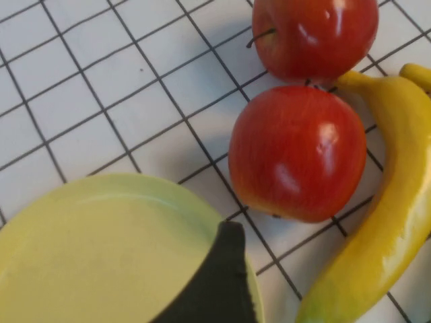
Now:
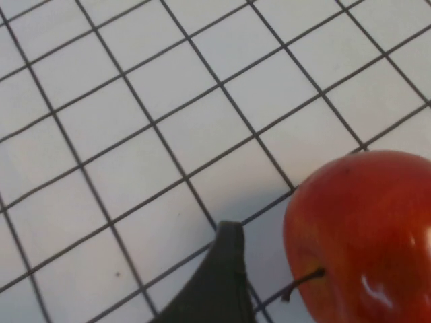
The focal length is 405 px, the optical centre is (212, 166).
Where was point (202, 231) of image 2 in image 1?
[199, 44]
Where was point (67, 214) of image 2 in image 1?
[107, 35]
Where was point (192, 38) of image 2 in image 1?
out of view
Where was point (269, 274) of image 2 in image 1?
[243, 68]
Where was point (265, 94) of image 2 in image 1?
out of view
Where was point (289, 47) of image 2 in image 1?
out of view
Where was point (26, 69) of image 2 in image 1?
out of view
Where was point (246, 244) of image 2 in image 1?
[229, 52]
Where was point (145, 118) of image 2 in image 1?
out of view
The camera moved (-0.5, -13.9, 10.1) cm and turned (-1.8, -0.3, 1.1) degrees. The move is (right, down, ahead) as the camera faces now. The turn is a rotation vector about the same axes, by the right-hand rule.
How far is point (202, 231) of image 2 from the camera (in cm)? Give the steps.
Same point in image 1: (199, 44)
Lens distortion: small
With the camera's turn undone = (199, 44) rotated by (1.8, 0.3, -1.1) degrees = (199, 30)
Disparity in y = 30 - 231 = -201 px
Pixels from centre = 30 - 166 = -136 px
Depth = (focal length · move down - pixels from centre · move ahead) / disparity = (405 · (-13.9) - (-136) · 10.1) / (-201) = (-5629.5 - (-1373.6)) / (-201) = -4255.9 / (-201) = 21.2 cm
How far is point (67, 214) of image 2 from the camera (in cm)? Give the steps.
Same point in image 1: (107, 35)
Lens distortion: small
With the camera's turn undone = (107, 35) rotated by (1.8, 0.3, -1.1) degrees = (106, 23)
Disparity in y = 23 - 214 = -191 px
Pixels from centre = 23 - 166 = -143 px
Depth = (focal length · move down - pixels from centre · move ahead) / disparity = (405 · (-13.9) - (-143) · 10.1) / (-191) = (-5629.5 - (-1444.3)) / (-191) = -4185.2 / (-191) = 21.9 cm
